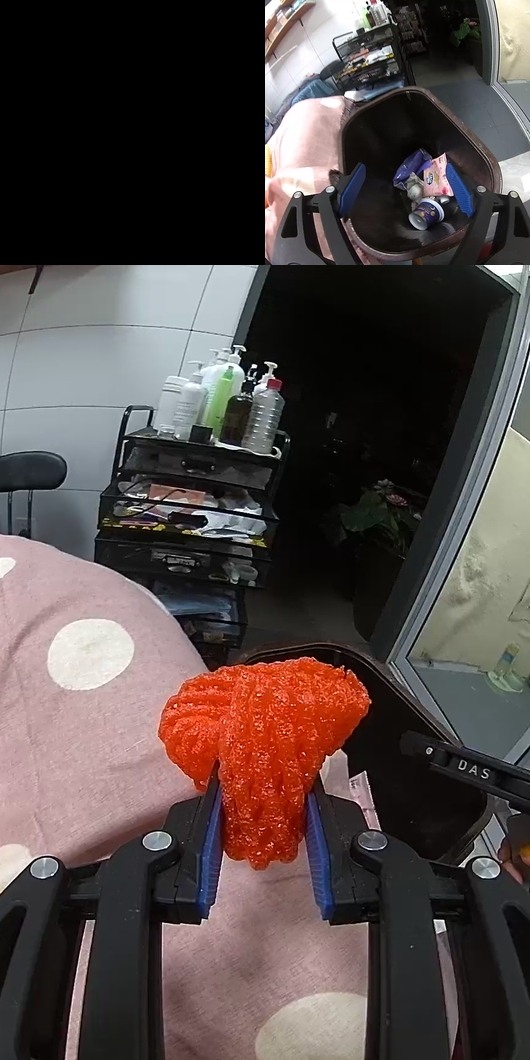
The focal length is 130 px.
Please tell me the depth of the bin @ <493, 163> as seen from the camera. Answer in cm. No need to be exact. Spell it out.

Eleven centimetres

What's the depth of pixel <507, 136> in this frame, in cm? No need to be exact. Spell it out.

Sixty-nine centimetres

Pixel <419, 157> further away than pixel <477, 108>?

No

